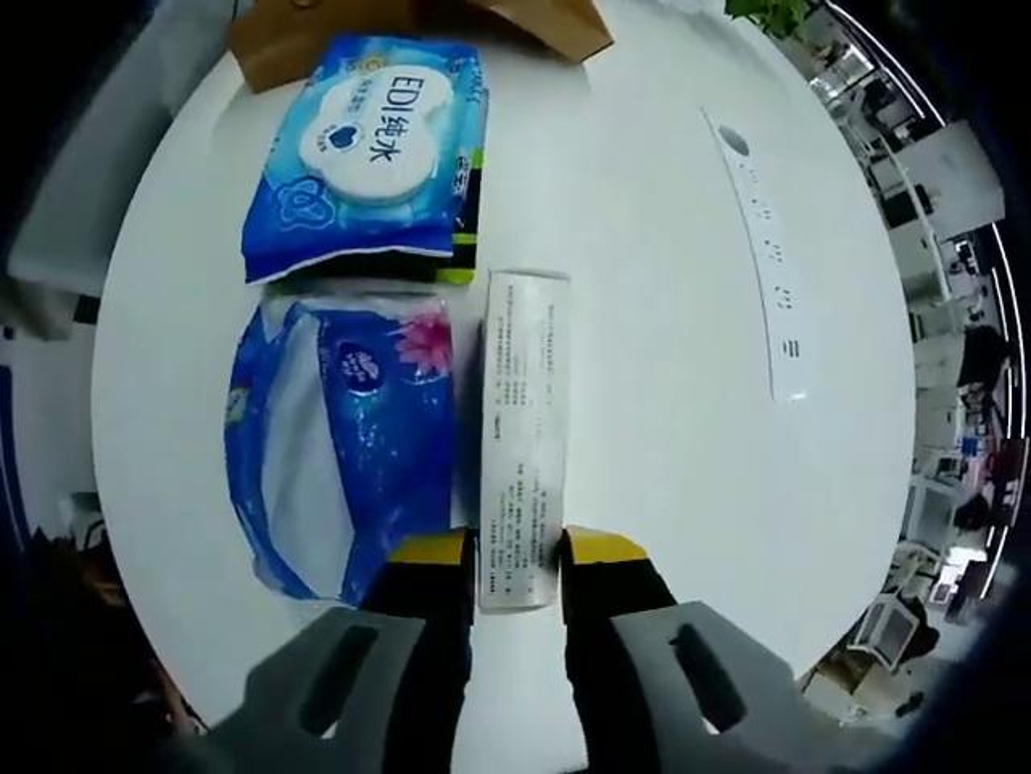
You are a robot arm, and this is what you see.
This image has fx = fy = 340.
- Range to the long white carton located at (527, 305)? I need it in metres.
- 0.109 metres, roughly.
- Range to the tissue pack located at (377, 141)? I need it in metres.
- 0.124 metres, roughly.
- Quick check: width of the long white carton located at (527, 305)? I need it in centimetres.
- Roughly 2.7 centimetres.
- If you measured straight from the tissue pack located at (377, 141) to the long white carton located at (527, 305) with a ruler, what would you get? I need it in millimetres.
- Estimated: 116 millimetres.
